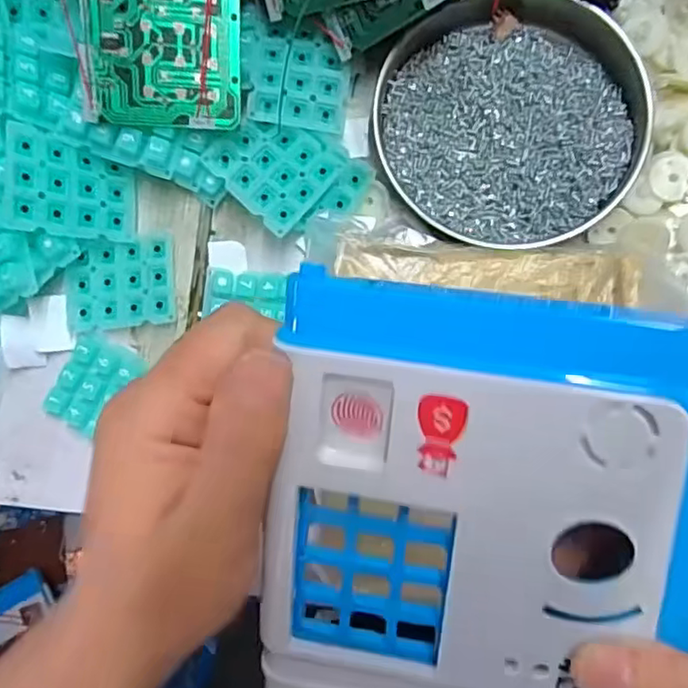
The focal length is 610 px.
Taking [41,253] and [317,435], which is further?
[41,253]

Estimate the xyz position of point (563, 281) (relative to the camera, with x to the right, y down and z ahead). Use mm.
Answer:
(107, -30, 294)

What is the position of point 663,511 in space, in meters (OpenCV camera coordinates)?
(0.080, 0.042, 0.149)

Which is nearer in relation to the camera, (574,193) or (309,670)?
(309,670)

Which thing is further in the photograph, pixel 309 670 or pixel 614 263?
pixel 614 263

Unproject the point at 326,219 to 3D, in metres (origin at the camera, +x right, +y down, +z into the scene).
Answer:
(-0.009, -0.063, 0.313)

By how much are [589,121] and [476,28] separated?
81 millimetres

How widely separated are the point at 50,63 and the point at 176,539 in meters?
0.266

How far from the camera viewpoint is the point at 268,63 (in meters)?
0.326

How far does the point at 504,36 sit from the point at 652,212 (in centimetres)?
12.3

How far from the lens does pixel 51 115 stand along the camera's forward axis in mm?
314

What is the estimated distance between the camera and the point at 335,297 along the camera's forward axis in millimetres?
175

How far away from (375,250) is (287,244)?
6.2 centimetres

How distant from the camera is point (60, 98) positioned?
12.50 inches

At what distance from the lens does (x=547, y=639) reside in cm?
16.7

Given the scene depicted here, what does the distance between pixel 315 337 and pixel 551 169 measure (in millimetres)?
204

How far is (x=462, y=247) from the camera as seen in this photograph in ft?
0.996

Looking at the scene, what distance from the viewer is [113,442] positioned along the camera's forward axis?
175mm

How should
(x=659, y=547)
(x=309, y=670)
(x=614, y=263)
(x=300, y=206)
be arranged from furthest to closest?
1. (x=300, y=206)
2. (x=614, y=263)
3. (x=309, y=670)
4. (x=659, y=547)

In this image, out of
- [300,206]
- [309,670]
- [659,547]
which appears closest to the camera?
[659,547]

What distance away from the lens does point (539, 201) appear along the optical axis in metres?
0.318

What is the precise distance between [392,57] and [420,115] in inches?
1.25

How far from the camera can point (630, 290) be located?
0.925 feet
